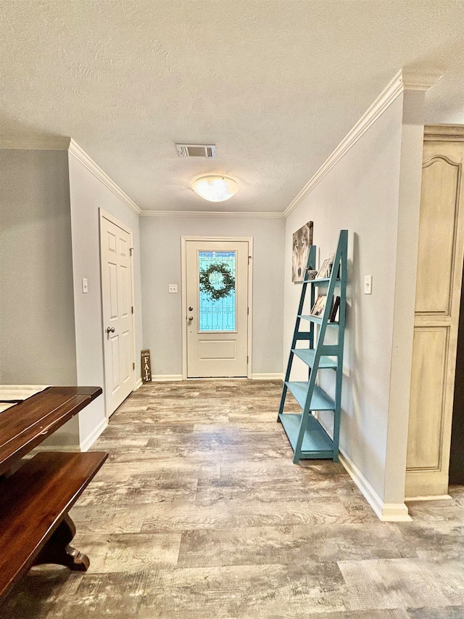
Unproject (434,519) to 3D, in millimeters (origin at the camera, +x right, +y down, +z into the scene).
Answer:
(1107, 1149, 1494)

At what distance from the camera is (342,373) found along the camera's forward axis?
195 cm

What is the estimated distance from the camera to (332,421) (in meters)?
2.23

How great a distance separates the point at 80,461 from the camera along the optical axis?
1274mm

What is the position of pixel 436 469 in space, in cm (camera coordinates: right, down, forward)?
(122, 95, 163)

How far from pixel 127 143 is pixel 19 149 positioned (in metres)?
0.76

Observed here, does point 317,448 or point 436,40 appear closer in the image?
point 436,40

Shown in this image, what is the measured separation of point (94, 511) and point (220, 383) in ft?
7.32

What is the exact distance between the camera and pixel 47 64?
1.27m

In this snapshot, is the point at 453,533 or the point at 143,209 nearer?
the point at 453,533

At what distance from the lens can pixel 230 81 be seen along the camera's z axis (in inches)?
54.5

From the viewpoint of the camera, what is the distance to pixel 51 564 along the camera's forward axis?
1.24 m

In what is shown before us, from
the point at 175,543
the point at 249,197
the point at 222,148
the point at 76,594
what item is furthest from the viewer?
the point at 249,197

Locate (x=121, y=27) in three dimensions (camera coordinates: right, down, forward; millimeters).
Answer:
(-445, -1136, 1102)

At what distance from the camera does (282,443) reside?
2.24 metres

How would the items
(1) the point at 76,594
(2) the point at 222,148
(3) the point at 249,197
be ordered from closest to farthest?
(1) the point at 76,594 < (2) the point at 222,148 < (3) the point at 249,197

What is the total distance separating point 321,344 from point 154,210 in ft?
9.22

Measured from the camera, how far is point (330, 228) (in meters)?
2.23

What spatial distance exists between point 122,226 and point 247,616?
3099mm

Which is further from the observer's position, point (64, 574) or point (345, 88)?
point (345, 88)

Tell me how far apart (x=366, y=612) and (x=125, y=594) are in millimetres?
960

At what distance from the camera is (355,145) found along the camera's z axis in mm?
1816

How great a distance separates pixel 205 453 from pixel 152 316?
6.96ft
